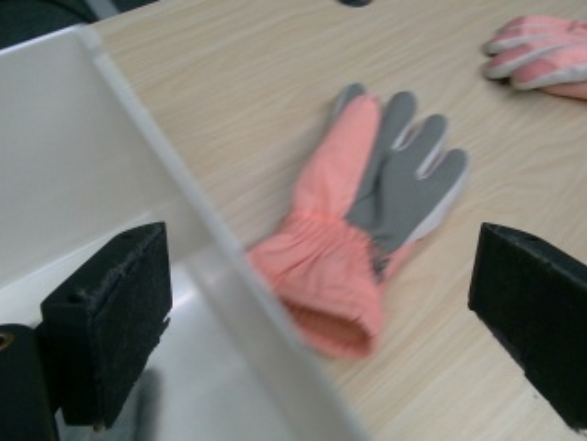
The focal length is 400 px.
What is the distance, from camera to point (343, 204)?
10.28 inches

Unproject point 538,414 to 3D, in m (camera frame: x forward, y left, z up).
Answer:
(0.252, -0.155, -0.122)

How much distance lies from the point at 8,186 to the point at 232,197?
0.142m

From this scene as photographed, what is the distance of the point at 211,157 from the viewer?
0.315m

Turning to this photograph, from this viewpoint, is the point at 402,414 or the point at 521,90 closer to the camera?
the point at 402,414

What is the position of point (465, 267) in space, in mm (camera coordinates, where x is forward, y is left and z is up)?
(293, -126, -34)

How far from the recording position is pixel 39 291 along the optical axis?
0.247m

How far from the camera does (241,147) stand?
322 mm

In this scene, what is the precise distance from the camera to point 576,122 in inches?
14.82

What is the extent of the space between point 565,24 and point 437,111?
0.538ft

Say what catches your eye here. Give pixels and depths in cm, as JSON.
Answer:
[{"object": "pink padded glove", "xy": [586, 59], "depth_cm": 34.4}, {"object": "grey palm", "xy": [365, 221], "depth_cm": 26.3}]

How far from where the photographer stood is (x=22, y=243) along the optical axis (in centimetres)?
22.9

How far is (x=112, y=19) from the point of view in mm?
374

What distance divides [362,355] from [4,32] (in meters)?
1.608

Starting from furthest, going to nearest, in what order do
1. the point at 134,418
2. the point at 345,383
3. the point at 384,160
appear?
the point at 384,160, the point at 345,383, the point at 134,418

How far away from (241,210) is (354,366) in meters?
0.134

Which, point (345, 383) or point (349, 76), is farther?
point (349, 76)

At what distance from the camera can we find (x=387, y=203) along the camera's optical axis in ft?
0.886
